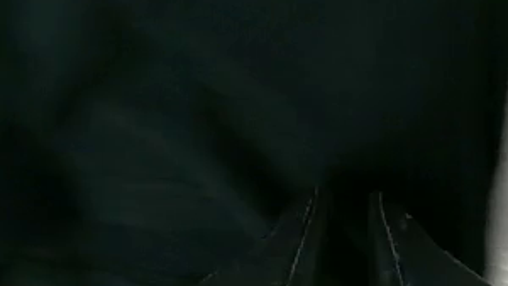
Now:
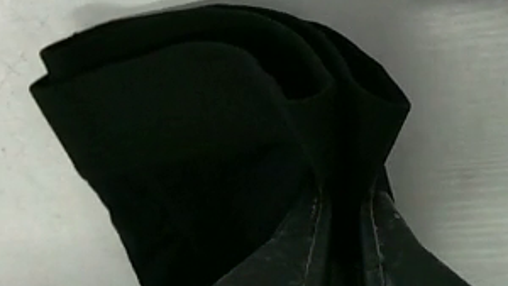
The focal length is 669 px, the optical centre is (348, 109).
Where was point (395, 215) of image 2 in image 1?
on the gripper
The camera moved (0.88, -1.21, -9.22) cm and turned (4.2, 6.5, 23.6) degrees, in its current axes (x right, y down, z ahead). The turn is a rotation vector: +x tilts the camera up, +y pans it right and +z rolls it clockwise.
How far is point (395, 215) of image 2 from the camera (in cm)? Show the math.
Match in image 1: it moves with the camera, so can't triangulate
Estimated depth ≈ 12.5 cm
